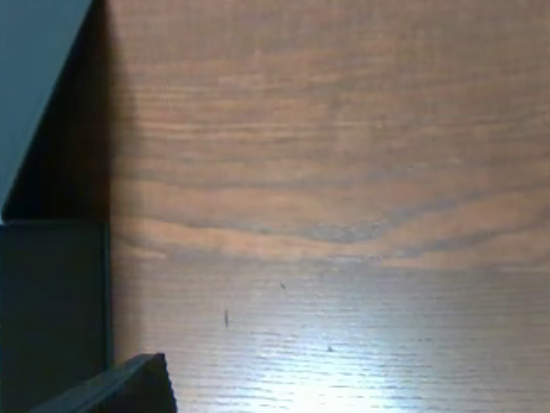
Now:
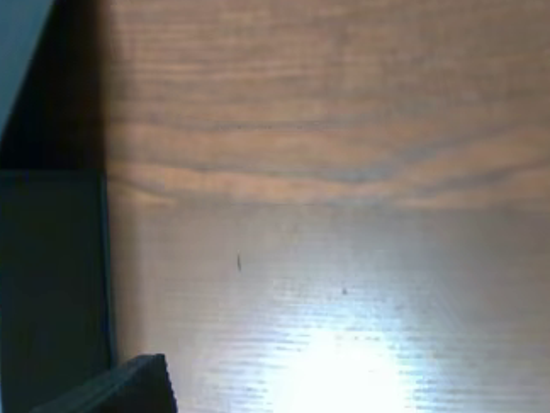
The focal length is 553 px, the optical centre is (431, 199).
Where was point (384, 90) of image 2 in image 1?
[373, 154]
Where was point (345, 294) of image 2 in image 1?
[330, 352]
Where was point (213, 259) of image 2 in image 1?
[200, 314]
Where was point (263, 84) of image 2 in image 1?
[257, 145]
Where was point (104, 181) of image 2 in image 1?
[96, 234]
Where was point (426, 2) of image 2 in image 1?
[415, 72]
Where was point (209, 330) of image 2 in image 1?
[193, 385]
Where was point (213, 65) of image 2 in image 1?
[209, 125]
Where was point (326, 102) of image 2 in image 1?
[317, 164]
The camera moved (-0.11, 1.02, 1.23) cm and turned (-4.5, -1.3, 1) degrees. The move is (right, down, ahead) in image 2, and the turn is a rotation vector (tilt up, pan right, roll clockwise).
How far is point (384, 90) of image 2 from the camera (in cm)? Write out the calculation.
Same point in image 1: (373, 154)
Lens distortion: small
With the camera's turn undone = (373, 154) rotated by (4.5, 1.3, -1) degrees = (384, 111)
Parallax in y = 111 - 90 = 21 px
Pixels from centre = 111 - 199 = -88 px
Depth = (focal length × move down - pixels from centre × move ahead) / parallax = (553 × 1.02 - (-88) × 1.23) / 21 = (564.06 - (-108.24)) / 21 = 672.3 / 21 = 32.0 cm
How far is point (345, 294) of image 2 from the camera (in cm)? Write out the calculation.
Same point in image 1: (330, 352)
Lens distortion: small
With the camera's turn undone = (330, 352) rotated by (4.5, 1.3, -1) degrees = (347, 307)
Parallax in y = 307 - 294 = 13 px
Pixels from centre = 307 - 199 = 108 px
Depth = (focal length × move down - pixels from centre × move ahead) / parallax = (553 × 1.02 - 108 × 1.23) / 13 = (564.06 - 132.84) / 13 = 431.22 / 13 = 33.2 cm
